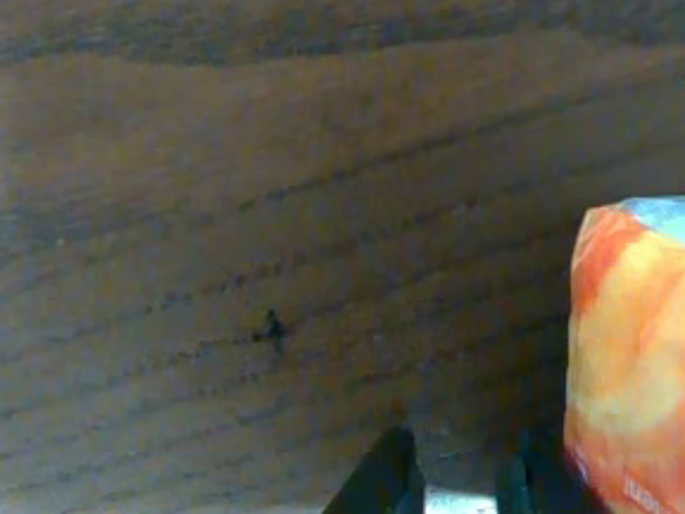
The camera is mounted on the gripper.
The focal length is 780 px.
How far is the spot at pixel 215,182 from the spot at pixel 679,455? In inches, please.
2.2 inches

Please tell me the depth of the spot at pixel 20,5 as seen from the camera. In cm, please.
8.7 centimeters

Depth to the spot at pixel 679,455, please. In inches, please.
2.5 inches

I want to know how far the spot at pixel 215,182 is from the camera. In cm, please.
9.1 centimeters

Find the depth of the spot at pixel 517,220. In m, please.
0.090 meters

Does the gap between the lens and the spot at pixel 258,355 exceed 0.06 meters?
yes

